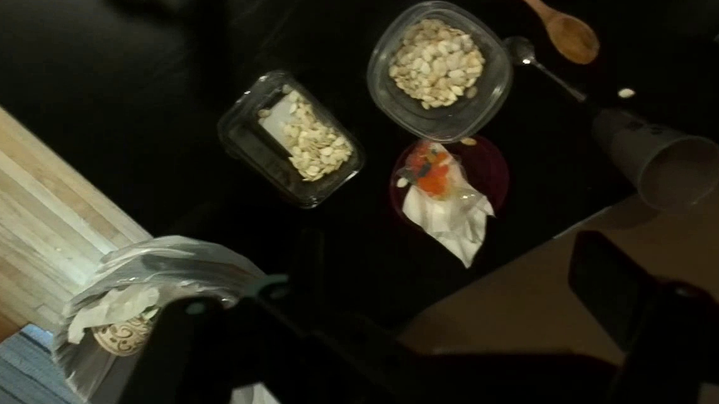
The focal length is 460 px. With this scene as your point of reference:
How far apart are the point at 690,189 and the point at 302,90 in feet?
1.713

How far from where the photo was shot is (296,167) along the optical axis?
0.719 meters

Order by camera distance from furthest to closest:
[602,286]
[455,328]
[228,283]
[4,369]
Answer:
[4,369]
[455,328]
[228,283]
[602,286]

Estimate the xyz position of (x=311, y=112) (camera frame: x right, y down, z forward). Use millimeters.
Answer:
(-69, -129, 670)

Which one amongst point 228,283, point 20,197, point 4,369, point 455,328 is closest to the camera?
point 228,283

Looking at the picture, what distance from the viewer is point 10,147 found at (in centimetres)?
152.0

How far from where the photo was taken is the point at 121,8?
621 millimetres

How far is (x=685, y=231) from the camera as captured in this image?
64.1 centimetres

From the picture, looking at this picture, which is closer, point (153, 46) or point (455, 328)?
point (153, 46)

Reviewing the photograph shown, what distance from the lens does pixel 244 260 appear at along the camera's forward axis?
580 mm

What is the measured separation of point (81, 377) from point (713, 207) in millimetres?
866

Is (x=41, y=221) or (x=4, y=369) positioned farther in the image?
(x=4, y=369)

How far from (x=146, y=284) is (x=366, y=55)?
16.08 inches

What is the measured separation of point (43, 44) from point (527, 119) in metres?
0.700

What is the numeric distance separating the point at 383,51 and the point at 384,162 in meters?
0.193

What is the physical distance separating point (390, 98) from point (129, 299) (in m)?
0.402

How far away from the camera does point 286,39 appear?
63.8 centimetres

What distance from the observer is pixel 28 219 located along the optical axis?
5.416 feet

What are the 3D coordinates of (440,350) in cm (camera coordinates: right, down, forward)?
(13.4, 24.7, 76.6)

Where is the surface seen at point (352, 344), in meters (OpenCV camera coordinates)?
(-0.001, 0.028, 0.090)

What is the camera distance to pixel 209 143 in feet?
2.335

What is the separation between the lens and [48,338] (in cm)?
192.3

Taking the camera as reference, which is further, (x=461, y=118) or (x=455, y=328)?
(x=455, y=328)
